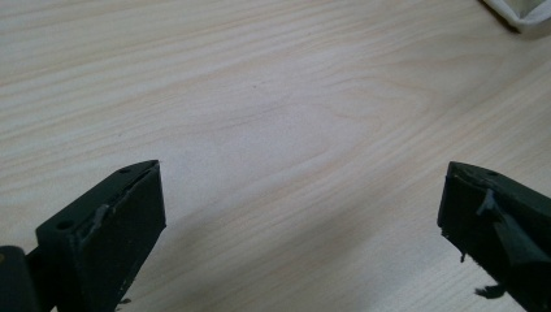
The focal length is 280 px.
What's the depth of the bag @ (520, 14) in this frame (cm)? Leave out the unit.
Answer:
17.8
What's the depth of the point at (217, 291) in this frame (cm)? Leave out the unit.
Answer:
10.6
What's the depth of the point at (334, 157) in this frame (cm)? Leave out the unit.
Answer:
13.2
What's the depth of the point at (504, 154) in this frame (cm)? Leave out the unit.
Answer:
14.4
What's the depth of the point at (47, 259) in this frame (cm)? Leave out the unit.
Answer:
5.6
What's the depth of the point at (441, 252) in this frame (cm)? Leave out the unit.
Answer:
12.1
